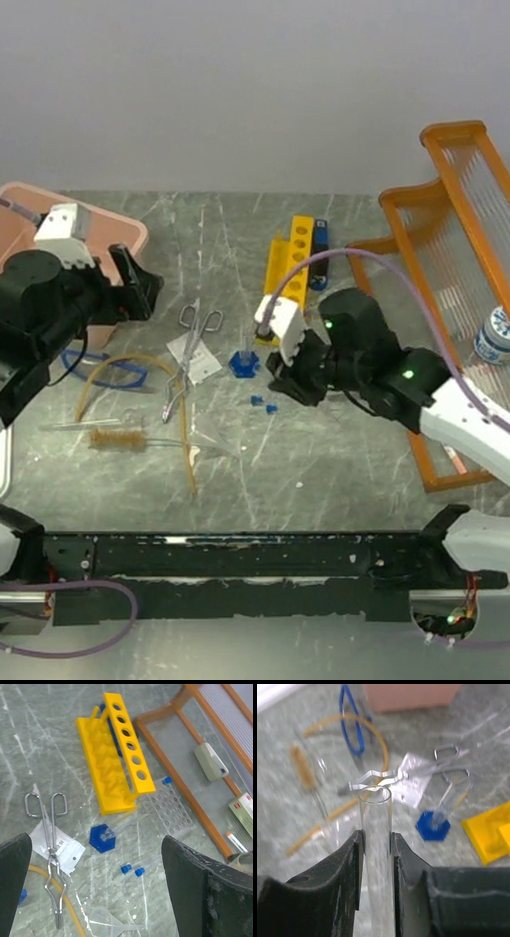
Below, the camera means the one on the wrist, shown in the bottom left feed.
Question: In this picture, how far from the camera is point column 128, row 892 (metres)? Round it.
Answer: Looks like 0.43 m.

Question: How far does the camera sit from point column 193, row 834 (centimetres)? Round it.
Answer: The camera is 55 cm from point column 193, row 834.

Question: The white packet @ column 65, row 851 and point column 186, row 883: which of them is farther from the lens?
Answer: It would be the white packet @ column 65, row 851.

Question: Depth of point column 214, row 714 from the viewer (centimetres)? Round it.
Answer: I'd say 48 cm.

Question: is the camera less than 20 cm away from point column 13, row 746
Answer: No.

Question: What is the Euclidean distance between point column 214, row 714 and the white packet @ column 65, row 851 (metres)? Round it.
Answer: Roughly 0.40 m in a straight line.

